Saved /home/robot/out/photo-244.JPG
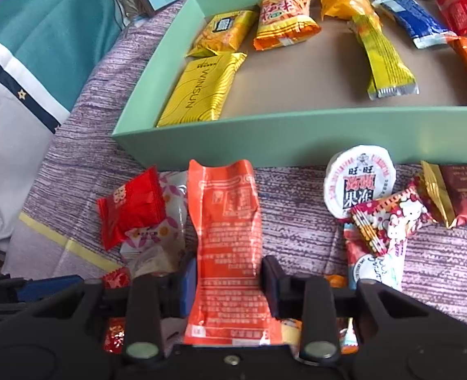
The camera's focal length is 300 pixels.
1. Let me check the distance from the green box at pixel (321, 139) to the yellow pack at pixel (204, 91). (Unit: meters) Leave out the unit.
0.127
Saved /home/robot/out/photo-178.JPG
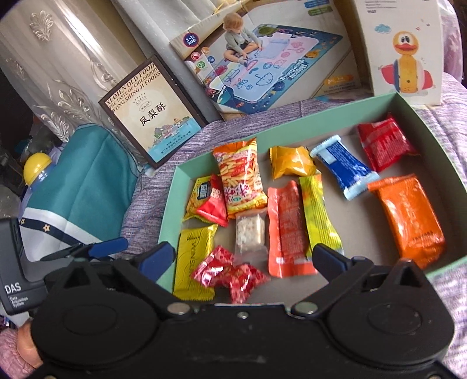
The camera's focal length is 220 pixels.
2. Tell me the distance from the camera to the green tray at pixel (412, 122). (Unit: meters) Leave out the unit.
0.206
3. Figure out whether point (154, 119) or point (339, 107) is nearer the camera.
point (339, 107)
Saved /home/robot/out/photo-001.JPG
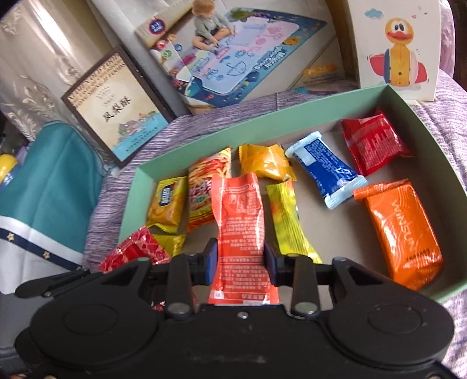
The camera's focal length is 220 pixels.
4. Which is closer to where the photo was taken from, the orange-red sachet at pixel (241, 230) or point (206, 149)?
orange-red sachet at pixel (241, 230)
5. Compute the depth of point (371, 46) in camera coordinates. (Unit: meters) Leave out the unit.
0.201
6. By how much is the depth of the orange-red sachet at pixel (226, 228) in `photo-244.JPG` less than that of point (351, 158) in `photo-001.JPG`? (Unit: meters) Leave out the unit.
0.086
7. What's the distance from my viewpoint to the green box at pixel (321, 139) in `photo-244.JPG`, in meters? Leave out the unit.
0.184
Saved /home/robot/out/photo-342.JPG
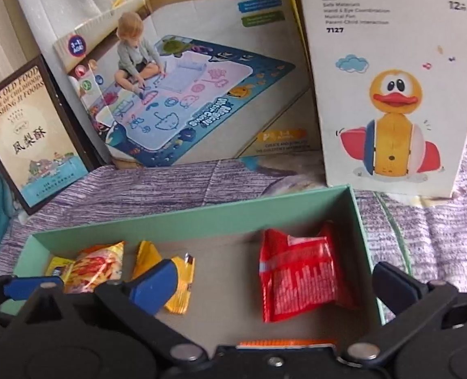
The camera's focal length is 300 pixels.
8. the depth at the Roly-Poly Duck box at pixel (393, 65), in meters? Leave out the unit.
0.188
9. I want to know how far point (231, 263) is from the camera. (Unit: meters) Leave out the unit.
0.276
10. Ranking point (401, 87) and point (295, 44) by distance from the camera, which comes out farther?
point (295, 44)
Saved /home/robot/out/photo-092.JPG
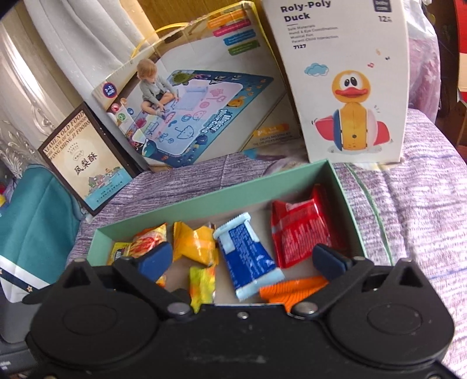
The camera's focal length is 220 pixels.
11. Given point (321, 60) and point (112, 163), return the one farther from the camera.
point (112, 163)
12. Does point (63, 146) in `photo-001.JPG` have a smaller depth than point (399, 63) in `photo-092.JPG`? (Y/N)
N
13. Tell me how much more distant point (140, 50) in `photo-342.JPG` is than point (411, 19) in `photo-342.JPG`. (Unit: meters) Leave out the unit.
0.156
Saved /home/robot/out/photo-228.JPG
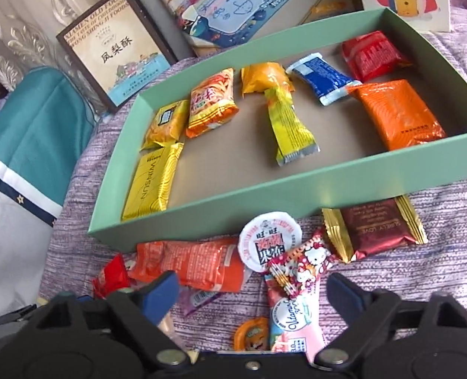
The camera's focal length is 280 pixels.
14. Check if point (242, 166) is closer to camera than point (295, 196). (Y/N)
N
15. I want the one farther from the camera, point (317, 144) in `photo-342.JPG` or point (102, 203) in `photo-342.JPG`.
point (102, 203) in `photo-342.JPG`
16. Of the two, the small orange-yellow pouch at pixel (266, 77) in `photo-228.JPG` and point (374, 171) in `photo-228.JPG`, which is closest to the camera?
point (374, 171) in `photo-228.JPG`
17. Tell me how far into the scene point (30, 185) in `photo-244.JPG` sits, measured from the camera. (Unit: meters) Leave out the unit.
0.385
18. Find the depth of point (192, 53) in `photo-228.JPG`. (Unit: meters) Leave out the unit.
0.520
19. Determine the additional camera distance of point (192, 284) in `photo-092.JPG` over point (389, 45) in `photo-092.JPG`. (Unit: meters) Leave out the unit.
0.086
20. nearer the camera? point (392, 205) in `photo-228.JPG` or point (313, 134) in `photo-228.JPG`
point (392, 205) in `photo-228.JPG`
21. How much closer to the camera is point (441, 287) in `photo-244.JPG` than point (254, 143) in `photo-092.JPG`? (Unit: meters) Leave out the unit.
0.221
